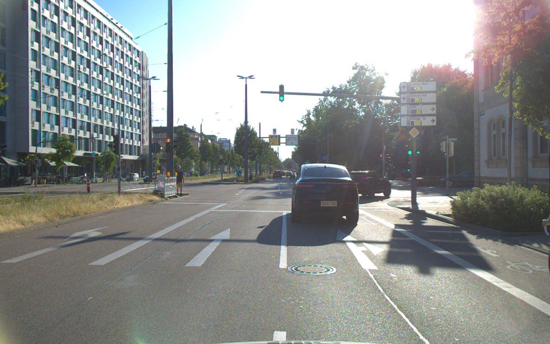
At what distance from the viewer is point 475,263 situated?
25.9 ft

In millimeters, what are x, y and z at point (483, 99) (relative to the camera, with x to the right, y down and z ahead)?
(11032, -3602, 24941)

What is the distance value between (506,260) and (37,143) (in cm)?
7322

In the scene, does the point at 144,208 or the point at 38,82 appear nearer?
the point at 144,208

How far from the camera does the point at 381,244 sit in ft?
32.4

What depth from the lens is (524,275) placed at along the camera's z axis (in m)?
7.10

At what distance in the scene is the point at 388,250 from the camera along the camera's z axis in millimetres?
9149

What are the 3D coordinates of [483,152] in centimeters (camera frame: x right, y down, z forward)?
(1110, -86, 2515)

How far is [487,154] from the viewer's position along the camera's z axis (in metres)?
24.7

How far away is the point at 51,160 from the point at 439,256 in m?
65.4

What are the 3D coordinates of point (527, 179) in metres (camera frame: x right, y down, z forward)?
(11.12, 0.43, 20.70)

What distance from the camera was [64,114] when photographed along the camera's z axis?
252 ft

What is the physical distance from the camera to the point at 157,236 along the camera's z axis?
10684 millimetres

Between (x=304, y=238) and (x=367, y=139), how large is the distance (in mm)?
53125

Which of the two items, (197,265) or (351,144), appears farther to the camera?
(351,144)

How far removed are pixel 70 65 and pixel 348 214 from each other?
78.0 meters

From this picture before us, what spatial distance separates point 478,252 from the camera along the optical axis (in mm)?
8956

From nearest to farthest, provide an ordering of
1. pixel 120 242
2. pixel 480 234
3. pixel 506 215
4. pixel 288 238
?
pixel 120 242
pixel 288 238
pixel 480 234
pixel 506 215

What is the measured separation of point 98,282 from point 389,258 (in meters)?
4.89

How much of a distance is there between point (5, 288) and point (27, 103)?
6997 cm

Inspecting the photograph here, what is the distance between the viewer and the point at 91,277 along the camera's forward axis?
6551 millimetres

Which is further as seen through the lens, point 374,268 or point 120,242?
point 120,242

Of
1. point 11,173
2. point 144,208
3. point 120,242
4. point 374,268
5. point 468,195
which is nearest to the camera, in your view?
point 374,268
